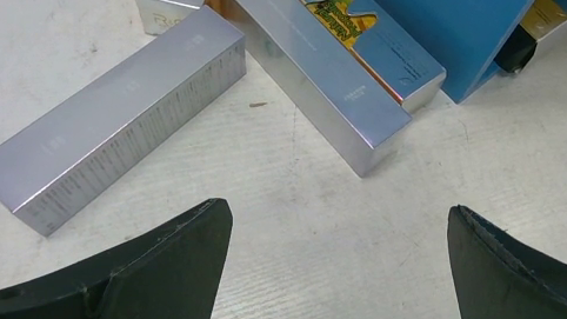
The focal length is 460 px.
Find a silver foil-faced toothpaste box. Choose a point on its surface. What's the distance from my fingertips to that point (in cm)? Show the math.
Where the fingertips would meet: pixel (337, 214), depth ≈ 14.9 cm
Silver foil-faced toothpaste box: pixel (61, 161), depth ≈ 24.8 cm
Ahead = object depth - fingertip depth = 24.8 - 14.9 = 9.9 cm
Right of the fingertips ≈ -15.2 cm
Down from the fingertips ≈ -1.6 cm
Total distance = √(ahead² + right² + down²) = √(9.9² + (-15.2)² + (-1.6)²) = 18.2 cm
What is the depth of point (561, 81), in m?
0.397
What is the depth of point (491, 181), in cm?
34.0
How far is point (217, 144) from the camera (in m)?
0.314
